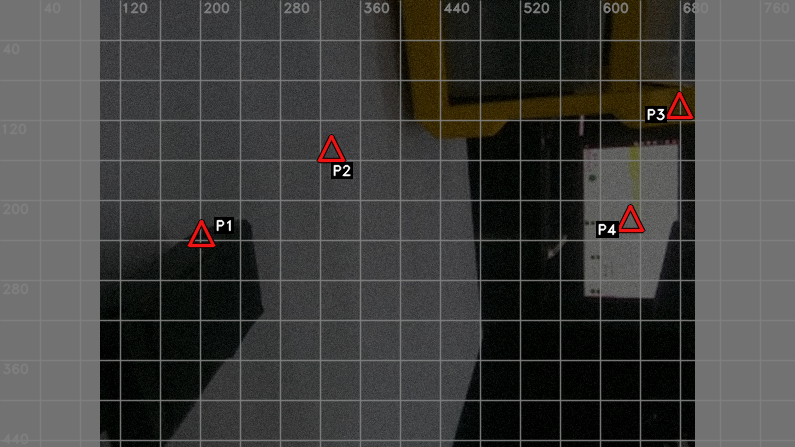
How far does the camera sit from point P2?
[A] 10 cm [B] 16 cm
B
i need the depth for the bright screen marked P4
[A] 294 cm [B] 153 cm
B
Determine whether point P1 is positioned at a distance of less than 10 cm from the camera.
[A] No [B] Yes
B
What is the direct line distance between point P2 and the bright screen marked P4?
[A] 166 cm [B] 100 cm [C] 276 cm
A
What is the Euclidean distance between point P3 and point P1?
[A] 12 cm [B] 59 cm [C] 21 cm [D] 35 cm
C
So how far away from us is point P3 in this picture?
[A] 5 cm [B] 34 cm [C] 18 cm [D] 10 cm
C
